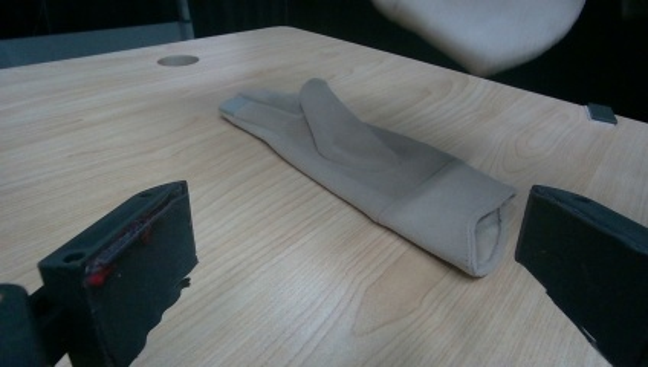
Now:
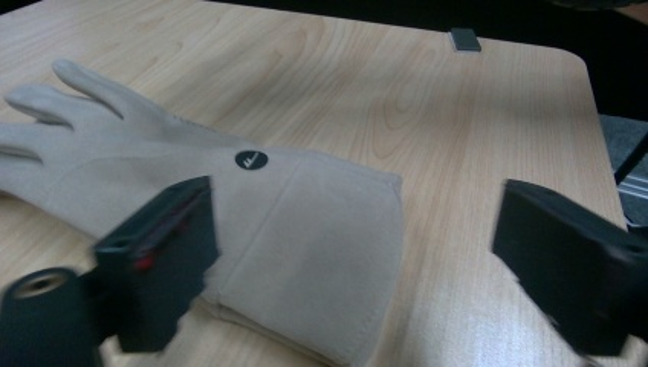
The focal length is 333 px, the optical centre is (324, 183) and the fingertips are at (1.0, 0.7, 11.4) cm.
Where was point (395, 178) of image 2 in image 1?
[511, 191]
